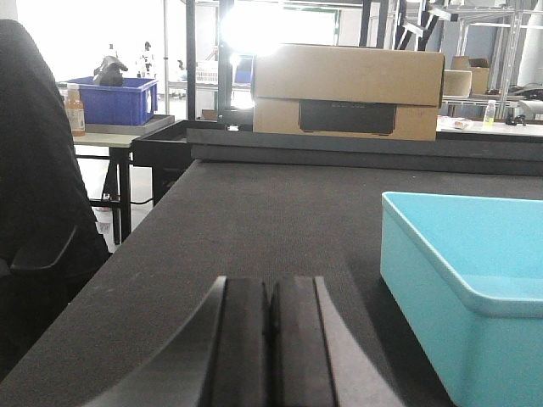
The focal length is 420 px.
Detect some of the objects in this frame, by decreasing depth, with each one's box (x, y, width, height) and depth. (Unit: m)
blue plastic crate: [68, 76, 90, 49], 1.613 m
clear plastic bottle: [65, 83, 20, 54], 1.508 m
brown cardboard box: [253, 45, 192, 95], 1.035 m
black office chair: [0, 20, 109, 317], 0.931 m
turquoise plastic bin: [381, 192, 162, 215], 0.510 m

